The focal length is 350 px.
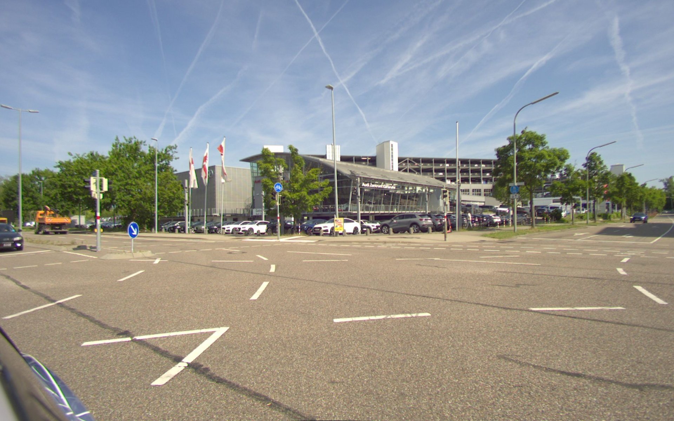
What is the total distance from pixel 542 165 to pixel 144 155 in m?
45.0

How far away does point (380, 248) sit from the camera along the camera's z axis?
53.8 feet

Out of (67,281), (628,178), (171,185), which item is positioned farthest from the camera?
(628,178)

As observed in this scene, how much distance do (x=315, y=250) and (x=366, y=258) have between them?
13.7 ft

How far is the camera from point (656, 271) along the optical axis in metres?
8.35

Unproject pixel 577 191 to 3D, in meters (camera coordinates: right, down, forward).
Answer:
(24.21, -1.72, 34.50)

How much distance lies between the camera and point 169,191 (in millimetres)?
41780

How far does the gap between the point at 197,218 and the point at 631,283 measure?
72413 mm

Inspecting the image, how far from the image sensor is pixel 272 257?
12670mm

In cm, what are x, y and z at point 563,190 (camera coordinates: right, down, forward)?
(2438, -193, 3689)

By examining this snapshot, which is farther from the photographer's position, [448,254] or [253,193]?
[253,193]

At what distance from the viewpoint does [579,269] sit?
8664mm

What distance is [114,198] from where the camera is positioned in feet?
148

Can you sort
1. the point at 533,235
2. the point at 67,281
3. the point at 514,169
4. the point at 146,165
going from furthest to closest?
the point at 146,165, the point at 514,169, the point at 533,235, the point at 67,281

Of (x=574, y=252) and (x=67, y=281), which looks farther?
(x=574, y=252)

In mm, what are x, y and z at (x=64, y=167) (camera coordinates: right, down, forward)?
(-38875, -5943, 50988)

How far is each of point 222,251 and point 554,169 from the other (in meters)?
23.4

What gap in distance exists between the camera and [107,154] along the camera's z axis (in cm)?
4827

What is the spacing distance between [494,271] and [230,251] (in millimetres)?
10978

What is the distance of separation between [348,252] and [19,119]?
2963 cm

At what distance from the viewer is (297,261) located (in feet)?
36.6

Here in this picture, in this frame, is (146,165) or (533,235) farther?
(146,165)

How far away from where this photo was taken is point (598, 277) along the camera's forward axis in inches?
296
